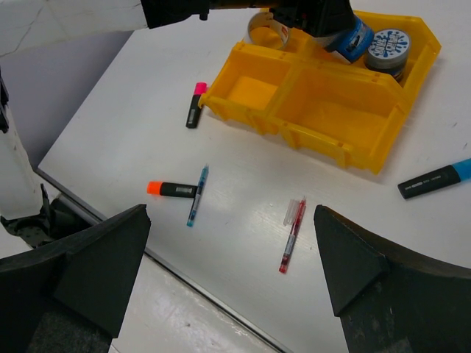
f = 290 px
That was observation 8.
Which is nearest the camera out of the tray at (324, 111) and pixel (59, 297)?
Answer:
Pixel (59, 297)
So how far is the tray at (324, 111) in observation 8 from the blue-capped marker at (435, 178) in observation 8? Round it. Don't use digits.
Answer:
Twenty centimetres
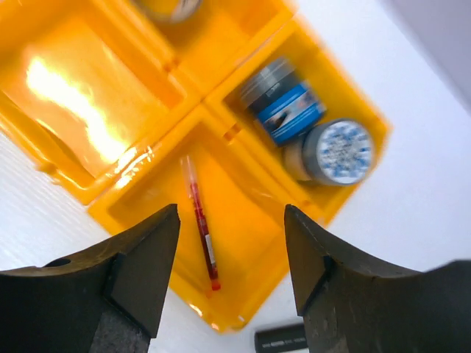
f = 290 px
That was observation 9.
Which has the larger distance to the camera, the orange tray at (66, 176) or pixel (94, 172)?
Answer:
Pixel (94, 172)
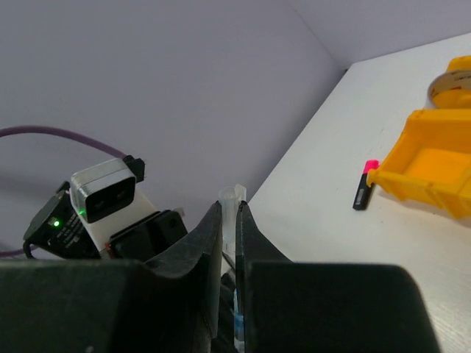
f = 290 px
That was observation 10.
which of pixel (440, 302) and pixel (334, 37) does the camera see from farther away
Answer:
Pixel (334, 37)
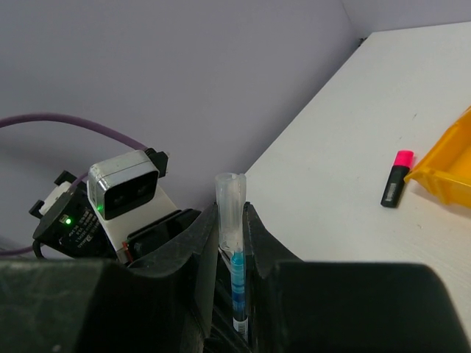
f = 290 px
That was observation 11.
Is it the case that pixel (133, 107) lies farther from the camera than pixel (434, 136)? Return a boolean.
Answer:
True
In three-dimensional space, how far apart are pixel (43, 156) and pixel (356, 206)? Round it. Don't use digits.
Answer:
Sixty centimetres
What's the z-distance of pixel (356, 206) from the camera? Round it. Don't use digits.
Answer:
Fifty centimetres
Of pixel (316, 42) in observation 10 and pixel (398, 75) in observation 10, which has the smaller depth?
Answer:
Pixel (398, 75) in observation 10
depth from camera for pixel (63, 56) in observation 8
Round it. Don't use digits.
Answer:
Seventy-four centimetres
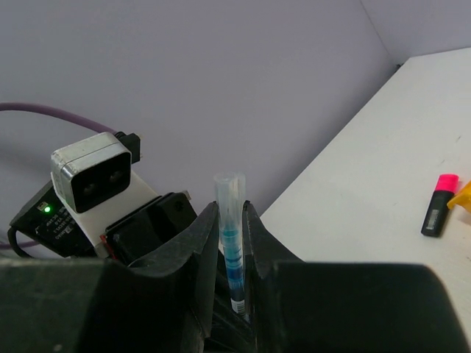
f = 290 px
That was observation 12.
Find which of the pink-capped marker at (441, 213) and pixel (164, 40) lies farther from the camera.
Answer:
Pixel (164, 40)
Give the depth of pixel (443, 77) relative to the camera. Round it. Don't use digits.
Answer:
Sixty-one centimetres
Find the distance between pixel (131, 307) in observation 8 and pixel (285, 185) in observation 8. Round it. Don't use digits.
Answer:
Thirty-three centimetres
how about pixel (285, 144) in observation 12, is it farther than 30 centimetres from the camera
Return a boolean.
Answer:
True
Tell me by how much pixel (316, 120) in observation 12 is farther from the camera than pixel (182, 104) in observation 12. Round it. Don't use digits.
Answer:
Thirteen centimetres
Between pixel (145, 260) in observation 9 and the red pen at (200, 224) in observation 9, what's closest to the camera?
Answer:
Pixel (145, 260) in observation 9
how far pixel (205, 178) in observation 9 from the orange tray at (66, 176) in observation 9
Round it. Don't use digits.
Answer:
Thirteen centimetres
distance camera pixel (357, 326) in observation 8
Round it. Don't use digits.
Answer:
Nine centimetres
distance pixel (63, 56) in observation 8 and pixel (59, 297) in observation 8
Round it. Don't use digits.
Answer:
Eighty-five centimetres
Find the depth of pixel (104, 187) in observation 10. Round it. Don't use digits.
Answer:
Twenty-one centimetres
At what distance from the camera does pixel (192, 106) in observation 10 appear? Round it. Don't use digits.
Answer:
Eighty centimetres
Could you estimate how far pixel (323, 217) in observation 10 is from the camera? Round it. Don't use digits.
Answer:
Fifty-eight centimetres
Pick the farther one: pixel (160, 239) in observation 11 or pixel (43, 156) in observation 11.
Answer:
Pixel (43, 156) in observation 11
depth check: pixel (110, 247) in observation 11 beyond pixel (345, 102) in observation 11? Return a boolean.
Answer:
False
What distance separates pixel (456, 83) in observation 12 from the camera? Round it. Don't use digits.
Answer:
Fifty-seven centimetres
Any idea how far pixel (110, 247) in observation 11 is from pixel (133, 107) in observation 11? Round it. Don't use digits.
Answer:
Forty-four centimetres
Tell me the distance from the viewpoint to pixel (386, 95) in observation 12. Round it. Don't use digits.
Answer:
Seventy centimetres
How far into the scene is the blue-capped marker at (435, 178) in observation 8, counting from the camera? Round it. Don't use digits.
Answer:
Forty centimetres
